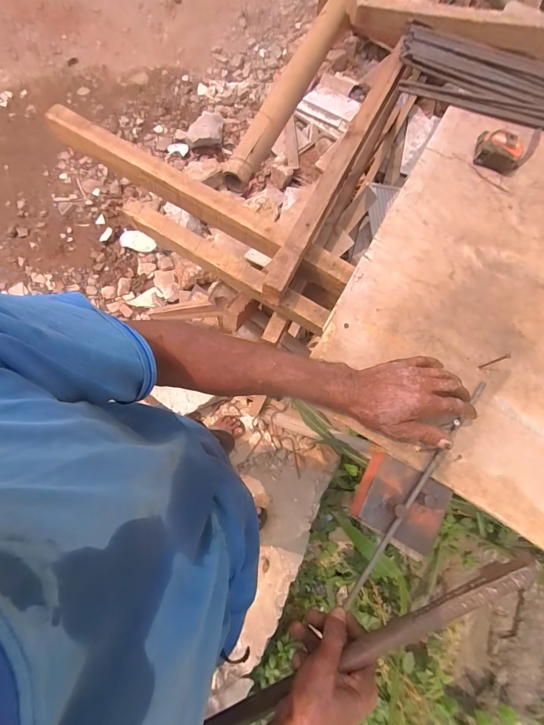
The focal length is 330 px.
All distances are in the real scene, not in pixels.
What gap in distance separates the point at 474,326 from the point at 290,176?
1.448m

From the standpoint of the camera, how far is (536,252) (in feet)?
1.686

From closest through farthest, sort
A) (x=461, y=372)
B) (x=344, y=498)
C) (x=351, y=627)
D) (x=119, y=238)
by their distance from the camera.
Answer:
(x=351, y=627), (x=461, y=372), (x=119, y=238), (x=344, y=498)

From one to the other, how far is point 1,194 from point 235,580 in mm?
2028

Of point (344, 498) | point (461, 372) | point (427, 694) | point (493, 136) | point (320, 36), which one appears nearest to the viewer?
point (461, 372)

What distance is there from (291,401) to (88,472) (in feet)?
4.006

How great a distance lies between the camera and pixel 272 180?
1.664 metres

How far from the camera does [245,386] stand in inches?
14.77

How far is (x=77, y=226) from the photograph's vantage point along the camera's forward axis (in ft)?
5.093

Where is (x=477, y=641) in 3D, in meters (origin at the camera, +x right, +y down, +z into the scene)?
(0.732, 0.994, 1.163)

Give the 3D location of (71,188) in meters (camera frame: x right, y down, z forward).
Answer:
(-0.963, -0.832, 1.564)

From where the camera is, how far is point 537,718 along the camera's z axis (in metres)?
0.871

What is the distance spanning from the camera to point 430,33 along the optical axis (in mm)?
572

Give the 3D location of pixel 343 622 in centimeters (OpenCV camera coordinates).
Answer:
(7.8, 28.5, 35.8)

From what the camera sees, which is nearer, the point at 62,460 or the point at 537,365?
the point at 62,460

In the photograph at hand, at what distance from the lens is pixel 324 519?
1.721 m

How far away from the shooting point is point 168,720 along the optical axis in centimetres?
18.6

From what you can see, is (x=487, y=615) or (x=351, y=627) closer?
(x=351, y=627)

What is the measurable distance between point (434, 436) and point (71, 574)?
0.362m

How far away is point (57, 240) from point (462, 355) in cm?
176.2

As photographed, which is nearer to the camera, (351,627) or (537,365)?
(351,627)

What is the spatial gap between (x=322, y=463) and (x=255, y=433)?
299 mm

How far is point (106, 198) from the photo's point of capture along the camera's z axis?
5.082 ft
